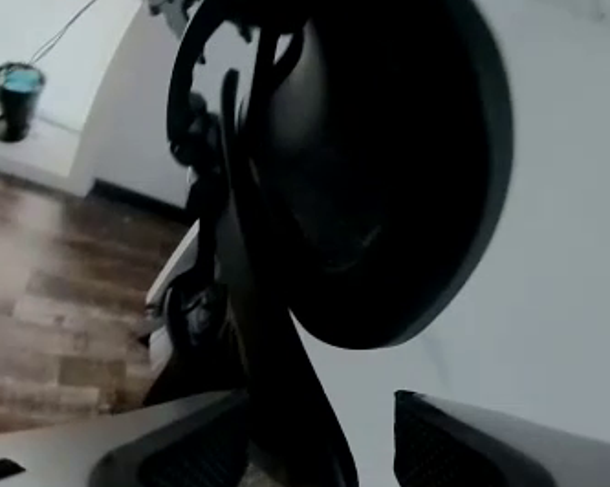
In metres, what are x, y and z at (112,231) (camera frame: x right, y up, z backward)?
(-0.913, 0.058, -1.176)

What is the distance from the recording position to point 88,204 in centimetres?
115.2

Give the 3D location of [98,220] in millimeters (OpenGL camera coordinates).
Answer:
(-978, 109, -1145)

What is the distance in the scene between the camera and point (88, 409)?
0.685 m

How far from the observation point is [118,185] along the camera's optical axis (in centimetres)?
122.3

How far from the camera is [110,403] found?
0.748 meters

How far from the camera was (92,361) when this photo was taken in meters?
0.791

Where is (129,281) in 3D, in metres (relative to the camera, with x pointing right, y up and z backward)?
(-0.769, -0.162, -1.100)

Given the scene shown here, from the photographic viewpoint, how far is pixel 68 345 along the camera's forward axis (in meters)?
0.760

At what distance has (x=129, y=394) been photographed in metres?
0.815

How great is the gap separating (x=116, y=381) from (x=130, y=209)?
34.89 inches

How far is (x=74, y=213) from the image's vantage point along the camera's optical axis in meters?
1.061

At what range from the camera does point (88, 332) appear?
0.841 meters

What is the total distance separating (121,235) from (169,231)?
0.286 metres
